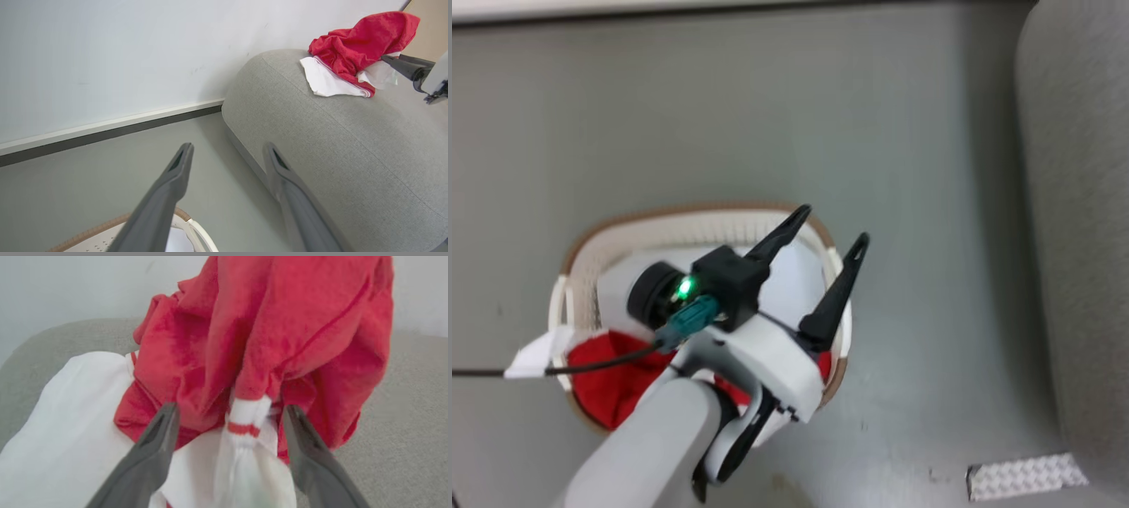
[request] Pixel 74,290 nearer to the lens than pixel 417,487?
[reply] no
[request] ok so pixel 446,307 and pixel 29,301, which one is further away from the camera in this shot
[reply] The farther one is pixel 446,307.
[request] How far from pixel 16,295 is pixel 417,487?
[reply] Somewhere around 19.3 inches.
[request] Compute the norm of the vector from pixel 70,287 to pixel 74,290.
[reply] It's about 0.2 inches.
